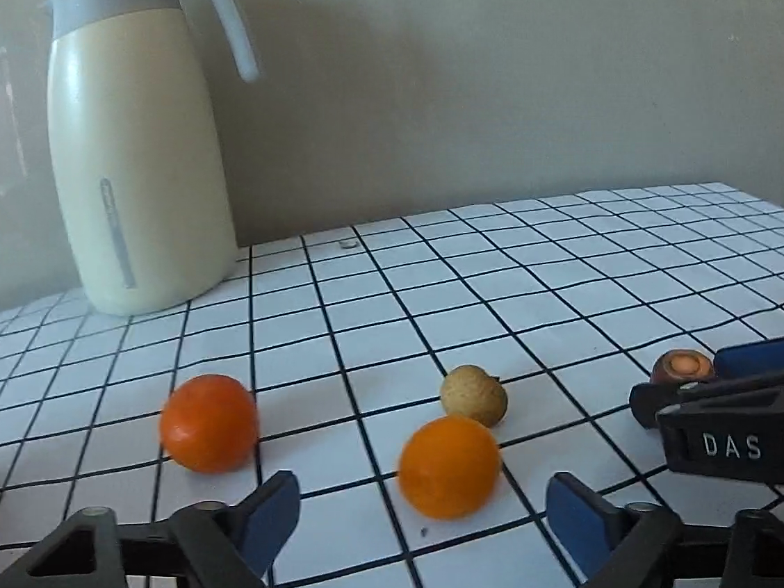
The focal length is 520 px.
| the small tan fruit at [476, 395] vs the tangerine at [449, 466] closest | The tangerine |
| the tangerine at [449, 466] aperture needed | 34 millimeters |
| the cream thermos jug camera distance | 283 millimeters |
